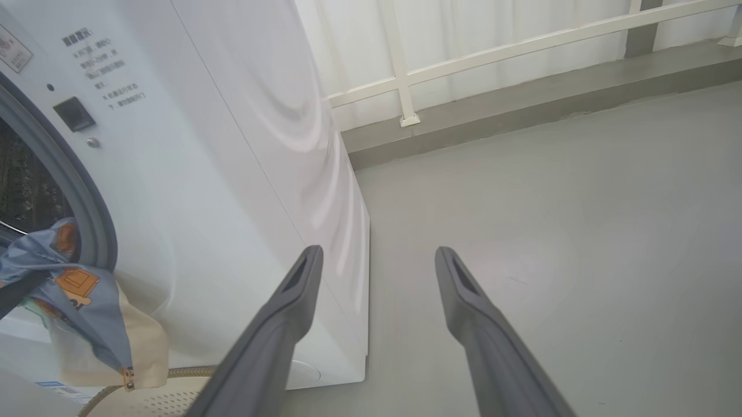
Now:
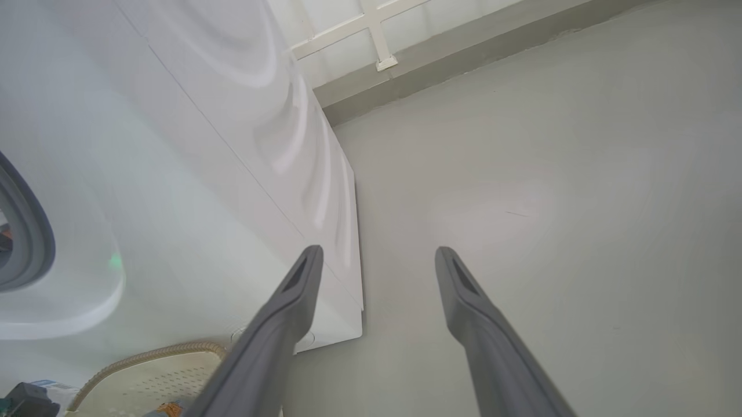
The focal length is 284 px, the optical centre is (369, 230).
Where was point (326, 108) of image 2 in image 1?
[351, 153]
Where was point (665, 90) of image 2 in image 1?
[664, 181]
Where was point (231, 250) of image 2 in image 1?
[269, 293]
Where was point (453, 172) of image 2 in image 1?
[462, 231]
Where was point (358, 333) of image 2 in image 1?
[361, 377]
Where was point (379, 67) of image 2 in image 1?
[403, 123]
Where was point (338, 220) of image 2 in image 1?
[354, 266]
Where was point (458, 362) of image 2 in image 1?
out of view
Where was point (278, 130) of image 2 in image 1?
[317, 187]
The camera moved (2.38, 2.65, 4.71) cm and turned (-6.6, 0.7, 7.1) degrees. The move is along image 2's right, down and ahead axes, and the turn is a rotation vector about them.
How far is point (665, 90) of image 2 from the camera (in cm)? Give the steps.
Match in image 1: (664, 181)
Lens distortion: too large to triangulate
Depth by eye ≈ 55.0 cm
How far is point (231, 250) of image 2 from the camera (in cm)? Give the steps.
Match in image 1: (269, 293)
Lens distortion: small
Without the rotation = (269, 293) rotated by (6.6, -0.7, -7.1) degrees = (274, 271)
Parallax in x = 274 − 231 = 43 px
Pixels from centre = 274 − 369 = -95 px
Depth = (focal length × move right − pixels from centre × move ahead) ÷ parallax = (284 × 2.38 − (-95) × 4.71) ÷ 43 = (675.92 − (-447.45)) ÷ 43 = 1123.37 ÷ 43 = 26.1 cm
